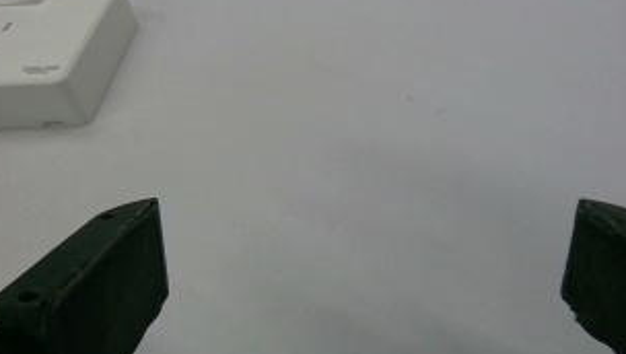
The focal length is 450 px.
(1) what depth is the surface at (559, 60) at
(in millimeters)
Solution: 203 millimeters or so.
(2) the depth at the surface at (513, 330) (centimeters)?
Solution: Close to 12.3 centimeters.
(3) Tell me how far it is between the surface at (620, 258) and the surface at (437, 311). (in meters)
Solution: 0.062 meters
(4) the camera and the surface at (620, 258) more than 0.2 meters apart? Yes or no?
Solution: No
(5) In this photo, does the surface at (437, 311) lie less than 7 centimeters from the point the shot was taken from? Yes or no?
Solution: No
